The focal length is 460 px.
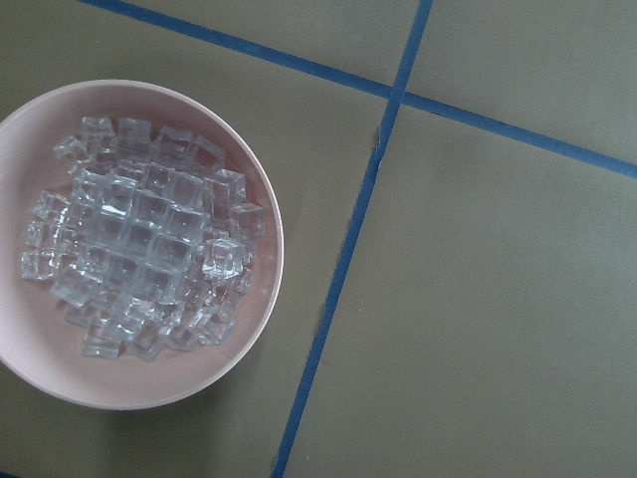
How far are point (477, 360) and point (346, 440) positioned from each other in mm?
129

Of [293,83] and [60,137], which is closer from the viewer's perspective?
[60,137]

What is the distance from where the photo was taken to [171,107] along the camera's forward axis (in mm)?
292

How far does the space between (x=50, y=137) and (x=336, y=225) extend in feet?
0.703

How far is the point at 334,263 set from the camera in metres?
0.379

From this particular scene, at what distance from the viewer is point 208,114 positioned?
275 millimetres

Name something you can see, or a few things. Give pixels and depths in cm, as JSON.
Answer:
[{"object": "ice", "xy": [150, 250], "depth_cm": 32.2}, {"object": "pink bowl", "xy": [150, 386], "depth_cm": 30.9}]

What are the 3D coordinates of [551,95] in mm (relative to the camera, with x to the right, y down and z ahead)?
(189, -116, 374)

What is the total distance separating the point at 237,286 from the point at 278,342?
0.234 feet

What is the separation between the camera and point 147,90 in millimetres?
277

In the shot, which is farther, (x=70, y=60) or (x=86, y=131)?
(x=70, y=60)

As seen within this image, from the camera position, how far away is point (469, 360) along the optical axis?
0.387 metres

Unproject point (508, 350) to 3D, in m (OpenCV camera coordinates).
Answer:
(0.158, 0.095, 0.387)

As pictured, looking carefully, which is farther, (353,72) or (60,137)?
(353,72)

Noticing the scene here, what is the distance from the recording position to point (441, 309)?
0.384 m

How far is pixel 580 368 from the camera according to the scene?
15.33 inches

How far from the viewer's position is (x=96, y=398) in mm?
292

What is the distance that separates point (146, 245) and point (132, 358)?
0.085 meters
